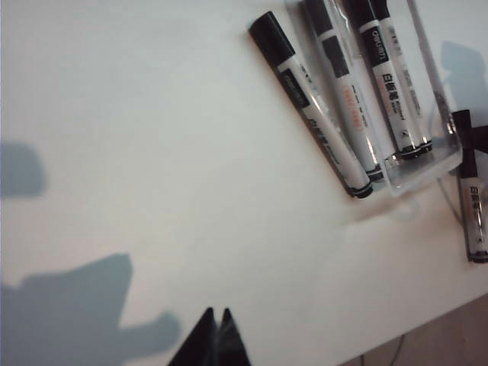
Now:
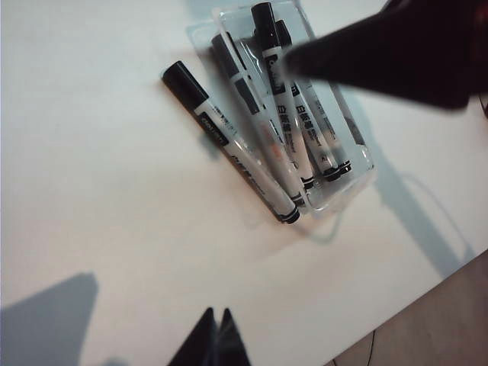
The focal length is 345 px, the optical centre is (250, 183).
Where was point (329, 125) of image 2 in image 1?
[415, 99]
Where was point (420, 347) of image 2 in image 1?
[453, 350]
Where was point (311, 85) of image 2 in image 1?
[402, 53]
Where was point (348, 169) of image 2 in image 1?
[428, 149]
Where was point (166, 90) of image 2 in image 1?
[252, 43]
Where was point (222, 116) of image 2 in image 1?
[306, 75]
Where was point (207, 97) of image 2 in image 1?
[294, 53]
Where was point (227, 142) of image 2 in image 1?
[308, 103]
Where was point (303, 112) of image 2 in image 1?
[390, 81]
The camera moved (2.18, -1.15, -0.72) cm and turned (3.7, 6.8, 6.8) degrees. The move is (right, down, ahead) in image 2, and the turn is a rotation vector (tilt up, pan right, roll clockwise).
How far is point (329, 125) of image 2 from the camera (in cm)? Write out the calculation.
Match in image 1: (415, 99)
Lens distortion: small
With the camera's turn undone = (415, 99) rotated by (-3.7, -6.8, -6.8) degrees = (356, 110)
Shift in x = 356 - 329 = 27 px
Pixels from centre = 356 - 250 = 106 px
Depth = (focal length × move right - pixels from centre × move ahead) / shift = (345 × 2.18 - 106 × (-0.72)) / 27 = (752.1 - (-76.32)) / 27 = 828.42 / 27 = 30.7 cm
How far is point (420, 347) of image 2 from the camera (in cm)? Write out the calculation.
Match in image 1: (453, 350)
Lens distortion: small
With the camera's turn undone = (453, 350) rotated by (-3.7, -6.8, -6.8) degrees = (425, 344)
Shift in x = 425 - 420 = 5 px, too small to triangulate
Depth by eye ≈ 157.0 cm
